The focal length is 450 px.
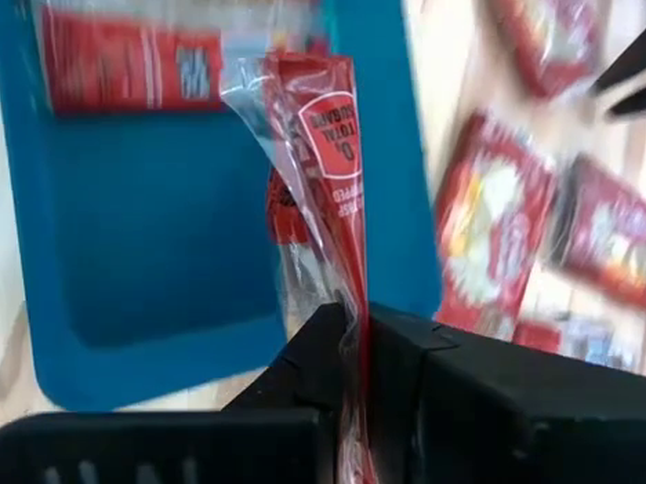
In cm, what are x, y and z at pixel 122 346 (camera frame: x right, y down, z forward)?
(-9.9, 5.2, 21.5)

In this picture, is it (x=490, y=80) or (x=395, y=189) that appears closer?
(x=395, y=189)

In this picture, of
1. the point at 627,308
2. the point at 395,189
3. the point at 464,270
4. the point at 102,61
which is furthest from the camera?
the point at 627,308

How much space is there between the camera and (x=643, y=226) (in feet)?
1.475

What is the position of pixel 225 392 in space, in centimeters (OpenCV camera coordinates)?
(-5.3, 8.2, 23.9)

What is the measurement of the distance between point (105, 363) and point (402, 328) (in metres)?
0.184

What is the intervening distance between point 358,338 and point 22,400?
0.185 metres

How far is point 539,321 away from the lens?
363mm

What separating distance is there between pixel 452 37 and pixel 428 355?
0.348 m

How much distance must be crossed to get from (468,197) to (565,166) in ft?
0.413

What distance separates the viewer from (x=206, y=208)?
24.2cm

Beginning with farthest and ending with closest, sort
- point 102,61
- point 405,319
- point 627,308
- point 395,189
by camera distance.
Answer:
point 627,308, point 395,189, point 102,61, point 405,319

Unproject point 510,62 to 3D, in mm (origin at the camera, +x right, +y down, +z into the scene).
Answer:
(157, -151, 382)

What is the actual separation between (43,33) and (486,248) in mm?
307

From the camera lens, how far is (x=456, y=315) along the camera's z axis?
0.320 m

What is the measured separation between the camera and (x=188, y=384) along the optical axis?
0.227 metres

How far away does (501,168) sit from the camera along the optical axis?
0.363 m

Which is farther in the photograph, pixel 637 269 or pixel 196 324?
pixel 637 269

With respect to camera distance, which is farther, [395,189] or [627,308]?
[627,308]

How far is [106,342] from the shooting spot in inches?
8.35

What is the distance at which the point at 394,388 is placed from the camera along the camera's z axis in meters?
0.061

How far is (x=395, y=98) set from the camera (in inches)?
10.01

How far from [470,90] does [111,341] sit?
1.019ft
